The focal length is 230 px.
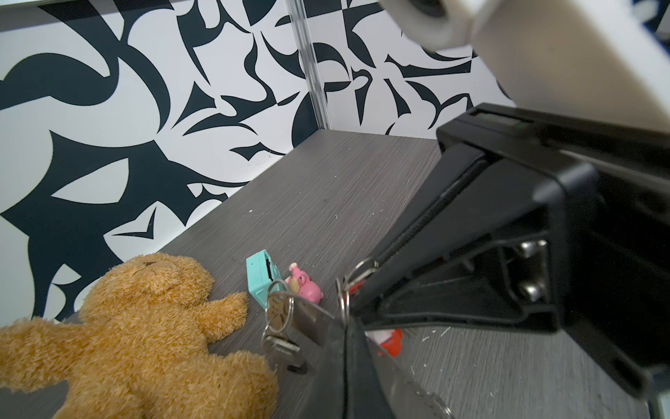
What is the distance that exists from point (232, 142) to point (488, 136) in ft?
2.137

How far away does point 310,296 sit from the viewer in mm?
311

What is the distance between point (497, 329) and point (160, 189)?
63.4 centimetres

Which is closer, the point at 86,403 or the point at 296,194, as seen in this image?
the point at 86,403

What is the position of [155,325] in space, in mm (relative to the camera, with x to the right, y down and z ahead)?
(-216, 134, 267)

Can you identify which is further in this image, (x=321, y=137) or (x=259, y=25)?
(x=321, y=137)

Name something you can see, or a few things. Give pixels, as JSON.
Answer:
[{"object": "silver metal key", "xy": [281, 350]}, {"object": "red plastic tag", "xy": [393, 340]}]

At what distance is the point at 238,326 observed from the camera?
322 millimetres

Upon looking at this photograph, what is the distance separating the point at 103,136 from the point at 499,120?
61.5 cm

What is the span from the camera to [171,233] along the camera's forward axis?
546mm

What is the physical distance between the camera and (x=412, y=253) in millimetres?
85

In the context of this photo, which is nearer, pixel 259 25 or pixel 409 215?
pixel 409 215

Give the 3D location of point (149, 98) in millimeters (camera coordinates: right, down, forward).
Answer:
(-395, -192, 473)

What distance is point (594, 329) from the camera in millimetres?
75

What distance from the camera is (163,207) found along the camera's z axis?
52.6cm

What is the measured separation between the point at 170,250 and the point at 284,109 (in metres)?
0.475

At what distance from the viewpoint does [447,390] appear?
233 millimetres

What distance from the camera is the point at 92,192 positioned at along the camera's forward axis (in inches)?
17.10
